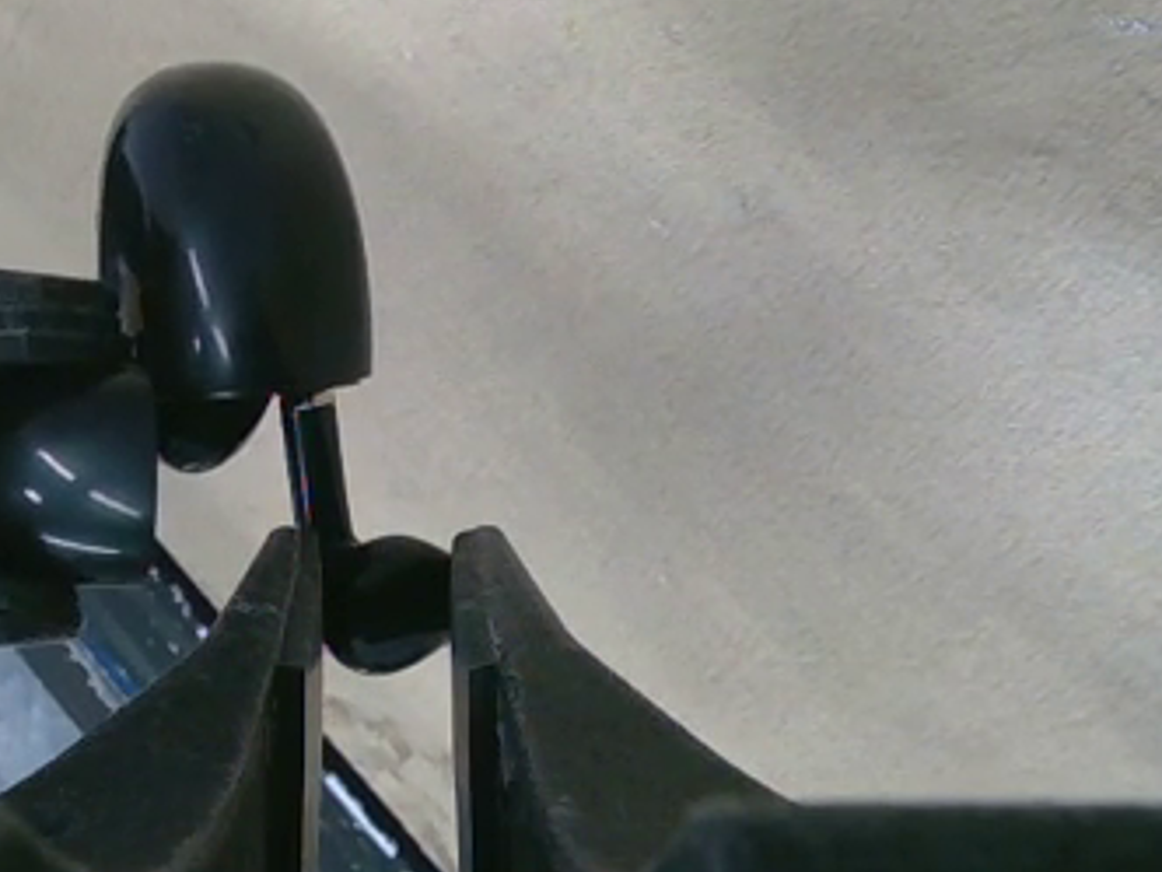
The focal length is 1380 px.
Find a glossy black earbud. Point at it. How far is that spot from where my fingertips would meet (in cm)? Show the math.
Where the fingertips would meet: at (390, 550), depth: about 15.0 cm
Glossy black earbud: at (47, 457), depth: about 13.4 cm
Forward = object depth - fingertip depth = 13.4 - 15.0 = -1.6 cm
Right of the fingertips: about -3.3 cm
Down from the fingertips: about -1.1 cm
Distance = sqrt(forward^2 + right^2 + down^2) = sqrt((-1.6)^2 + (-3.3)^2 + (-1.1)^2) = 3.8 cm
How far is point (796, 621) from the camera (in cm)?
21.7
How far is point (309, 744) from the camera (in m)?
0.09
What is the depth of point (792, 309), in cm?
19.2
